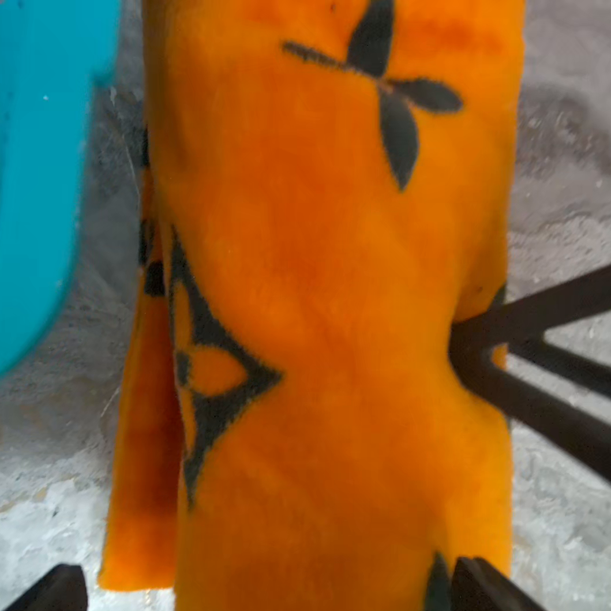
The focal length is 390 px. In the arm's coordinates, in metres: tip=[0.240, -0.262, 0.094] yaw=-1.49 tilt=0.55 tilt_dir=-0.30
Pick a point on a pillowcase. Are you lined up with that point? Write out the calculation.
Pillowcase: at (325, 335)
Spot straight below the gripper: (271, 564)
Offset right in the picture ≈ 0.013 m
Offset up in the picture ≈ 0.053 m
Picture right, in the arm's axes = (cos(yaw), sin(yaw)) = (cos(-1.49), sin(-1.49)) = (0.081, -0.997)
Picture up, in the arm's axes = (-sin(yaw), cos(yaw)) = (0.997, 0.081)
Move = offset right · picture right + offset up · picture up = 0.013 · (0.081, -0.997) + 0.053 · (0.997, 0.081) = (0.054, -0.009) m
Target = tip + move = (0.240, -0.262) + (0.054, -0.009) = (0.294, -0.271) m
Length of the move = √(0.054² + (-0.009)²) = 0.055 m
Lined up (within 0.02 m)? 0.055 ≥ 0.02, so no
